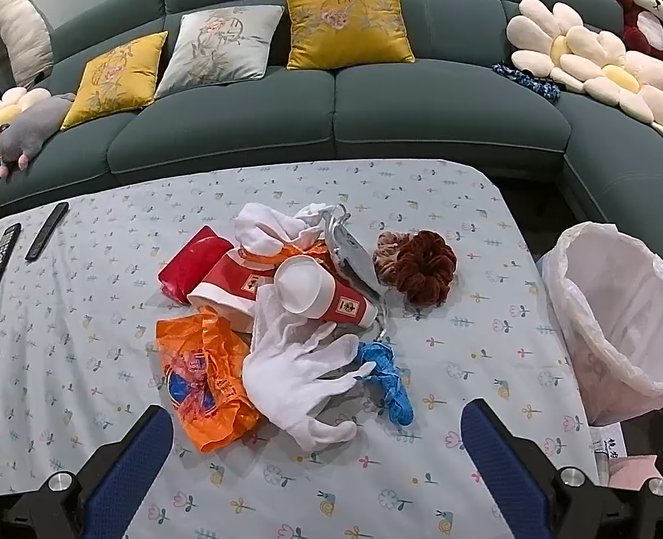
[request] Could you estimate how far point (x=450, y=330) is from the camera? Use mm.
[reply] Around 341 mm
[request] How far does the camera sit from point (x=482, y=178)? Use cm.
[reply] Around 51.9 cm
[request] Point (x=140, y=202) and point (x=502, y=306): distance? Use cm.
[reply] Around 57.0 cm
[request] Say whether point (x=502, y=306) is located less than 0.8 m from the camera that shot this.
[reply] Yes
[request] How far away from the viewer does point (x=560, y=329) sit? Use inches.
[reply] Around 12.8 in
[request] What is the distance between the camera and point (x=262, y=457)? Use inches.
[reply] Around 10.5 in
